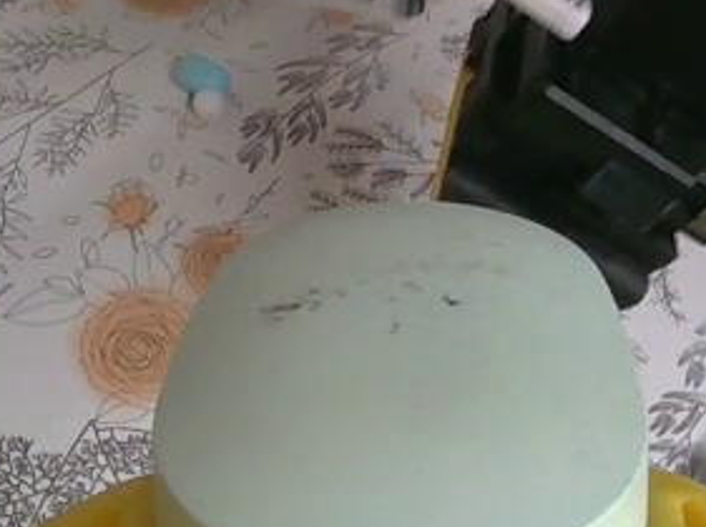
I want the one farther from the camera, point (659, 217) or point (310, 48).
My answer is point (310, 48).
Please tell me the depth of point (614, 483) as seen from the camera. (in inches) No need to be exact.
Close to 3 inches.
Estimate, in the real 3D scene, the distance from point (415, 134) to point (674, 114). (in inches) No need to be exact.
I get 7 inches.
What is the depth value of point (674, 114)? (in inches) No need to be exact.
9 inches, roughly.
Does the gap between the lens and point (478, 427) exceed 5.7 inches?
Nope
